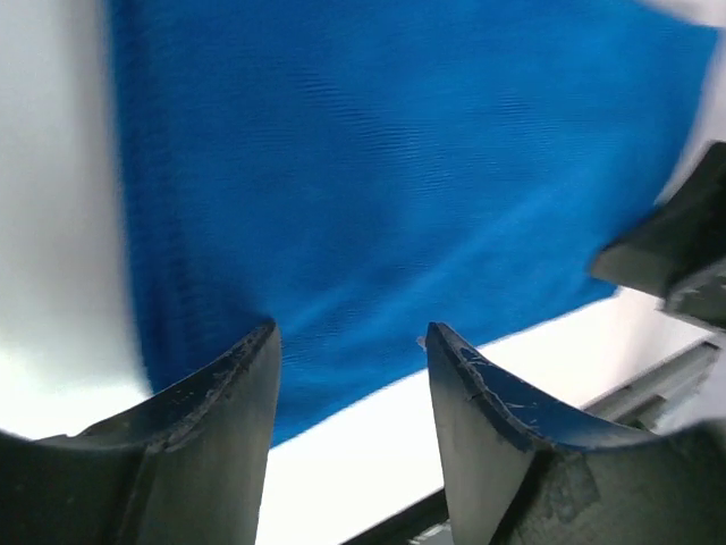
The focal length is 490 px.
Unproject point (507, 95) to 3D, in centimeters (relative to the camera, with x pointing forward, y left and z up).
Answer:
(17.9, -5.3, 6.5)

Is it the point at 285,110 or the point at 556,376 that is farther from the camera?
the point at 556,376

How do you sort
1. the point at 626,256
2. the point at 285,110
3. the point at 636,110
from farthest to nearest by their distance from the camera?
the point at 626,256 > the point at 636,110 > the point at 285,110

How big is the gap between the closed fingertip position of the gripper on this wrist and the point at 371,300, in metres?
0.03

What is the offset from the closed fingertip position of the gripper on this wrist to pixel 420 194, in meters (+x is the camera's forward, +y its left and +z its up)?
(0.023, -0.023, 0.046)

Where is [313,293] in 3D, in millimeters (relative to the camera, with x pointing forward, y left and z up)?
(160, 16, -7)

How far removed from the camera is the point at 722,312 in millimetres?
250

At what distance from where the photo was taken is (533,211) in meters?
0.22

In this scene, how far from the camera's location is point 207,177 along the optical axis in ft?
0.41

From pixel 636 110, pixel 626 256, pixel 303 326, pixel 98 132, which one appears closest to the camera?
pixel 98 132

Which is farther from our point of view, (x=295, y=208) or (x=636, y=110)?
(x=636, y=110)

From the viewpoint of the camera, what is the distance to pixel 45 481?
0.04m

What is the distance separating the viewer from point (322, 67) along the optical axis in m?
0.13

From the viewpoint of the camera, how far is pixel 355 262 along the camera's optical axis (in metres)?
0.17

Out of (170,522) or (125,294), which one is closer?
(170,522)

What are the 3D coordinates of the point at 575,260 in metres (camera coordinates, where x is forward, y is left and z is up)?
(0.267, -0.116, 0.007)

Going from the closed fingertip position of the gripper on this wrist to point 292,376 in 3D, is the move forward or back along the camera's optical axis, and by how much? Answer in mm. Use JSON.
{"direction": "forward", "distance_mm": 21}

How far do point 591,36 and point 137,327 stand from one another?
0.658ft

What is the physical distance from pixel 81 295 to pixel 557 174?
192 mm

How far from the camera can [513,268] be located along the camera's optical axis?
0.23 meters

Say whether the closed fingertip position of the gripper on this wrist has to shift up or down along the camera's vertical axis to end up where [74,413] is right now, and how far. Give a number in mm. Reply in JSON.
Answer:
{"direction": "down", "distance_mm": 20}

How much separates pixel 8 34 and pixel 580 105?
0.654ft

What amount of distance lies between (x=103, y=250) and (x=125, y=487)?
8.4cm

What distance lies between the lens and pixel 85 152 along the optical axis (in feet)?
0.35

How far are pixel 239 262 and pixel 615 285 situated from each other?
10.28 inches

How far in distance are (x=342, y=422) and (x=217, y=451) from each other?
13.6 cm

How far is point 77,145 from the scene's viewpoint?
0.11m
